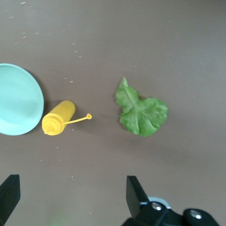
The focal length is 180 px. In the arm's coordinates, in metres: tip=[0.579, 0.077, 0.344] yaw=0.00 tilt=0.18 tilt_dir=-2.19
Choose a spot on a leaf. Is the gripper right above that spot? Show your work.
Leaf: at (142, 113)
Spot straight below the gripper: (91, 115)
Gap right in the picture ~ 0.127 m
Gap up in the picture ~ -0.026 m
Picture right, in the arm's axes = (cos(yaw), sin(yaw)) = (cos(0.00), sin(0.00)) = (1.000, 0.000)
Picture up, in the arm's axes = (-sin(yaw), cos(yaw)) = (0.000, 1.000)
Move = gap right * picture right + gap up * picture up = 0.127 * (1.000, 0.000) + (-0.026) * (0.000, 1.000) = (0.127, -0.026) m
New position = tip + move = (0.579, 0.077) + (0.127, -0.026) = (0.706, 0.051) m
Distance to move = sqrt(0.127**2 + (-0.026)**2) = 0.130 m
Lined up (within 0.02 m)? 0.130 >= 0.02, so no
